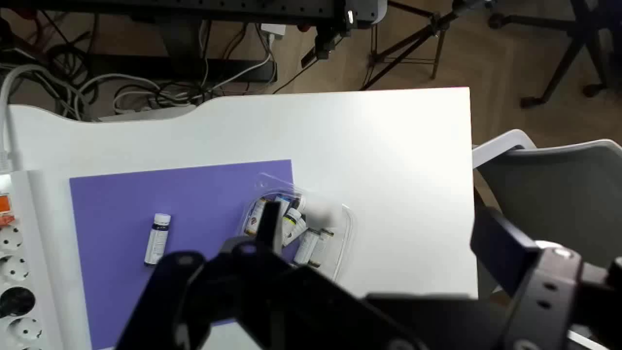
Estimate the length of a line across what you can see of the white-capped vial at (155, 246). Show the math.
Physical size: about 7.7 cm
Edges: (152, 265), (163, 213)
Size in the image = sqrt((163 - 152)^2 + (265 - 213)^2) = 53 px
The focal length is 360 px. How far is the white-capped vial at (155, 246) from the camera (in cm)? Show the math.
Distance = focal length * physical size / size in the image = 360 * 7.7 / 53 = 52.3 cm
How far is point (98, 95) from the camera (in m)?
1.172
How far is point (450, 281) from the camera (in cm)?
70.4
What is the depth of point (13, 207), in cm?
46.4
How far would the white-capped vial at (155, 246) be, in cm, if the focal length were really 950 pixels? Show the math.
Distance = focal length * physical size / size in the image = 950 * 7.7 / 53 = 138.0 cm
